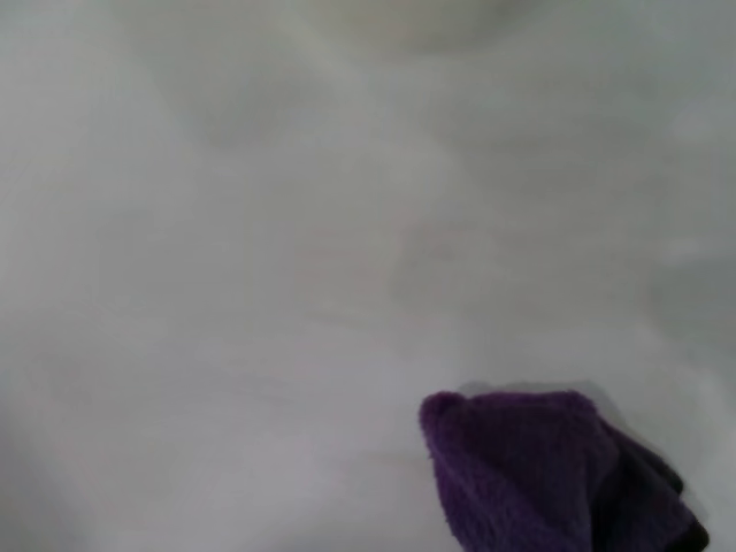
the surface at (332, 413) range from camera: 28 cm
spatial distance the surface at (336, 436) to the surface at (131, 434): 9 cm
the surface at (297, 385) depth: 28 cm
the surface at (278, 230) camera depth: 28 cm
